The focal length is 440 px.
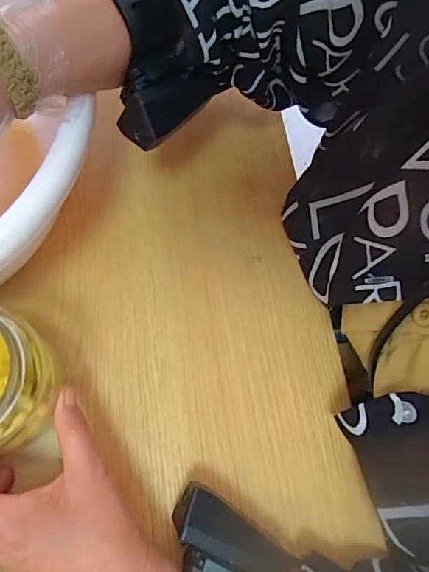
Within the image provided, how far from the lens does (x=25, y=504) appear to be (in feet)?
0.78

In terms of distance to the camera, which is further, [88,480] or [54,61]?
[88,480]

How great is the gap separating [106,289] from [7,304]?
7.9cm

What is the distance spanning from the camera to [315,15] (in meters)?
0.28

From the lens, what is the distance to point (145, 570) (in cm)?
24.6

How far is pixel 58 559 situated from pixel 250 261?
244mm

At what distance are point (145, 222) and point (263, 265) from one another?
10.5 centimetres

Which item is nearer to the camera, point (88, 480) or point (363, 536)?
point (88, 480)

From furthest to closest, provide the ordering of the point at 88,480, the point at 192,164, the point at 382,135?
the point at 192,164, the point at 382,135, the point at 88,480

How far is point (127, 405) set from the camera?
0.32m

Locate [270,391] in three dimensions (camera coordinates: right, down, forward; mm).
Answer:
(35, 77, 344)

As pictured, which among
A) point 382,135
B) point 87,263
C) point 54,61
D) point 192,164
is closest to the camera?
point 54,61

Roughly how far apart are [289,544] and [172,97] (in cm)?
29.8

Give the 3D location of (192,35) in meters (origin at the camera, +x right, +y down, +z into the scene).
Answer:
(-0.016, -0.147, 0.250)

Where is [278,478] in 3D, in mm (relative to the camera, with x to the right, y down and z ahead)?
(38, 132, 324)

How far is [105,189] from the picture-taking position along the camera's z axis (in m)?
0.37

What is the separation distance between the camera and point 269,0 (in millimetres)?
265

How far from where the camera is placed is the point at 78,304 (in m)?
0.34

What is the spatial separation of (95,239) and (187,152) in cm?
12.1

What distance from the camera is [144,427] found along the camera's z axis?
0.32 meters

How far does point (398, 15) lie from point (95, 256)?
0.841 ft

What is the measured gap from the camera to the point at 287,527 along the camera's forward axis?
0.32 meters
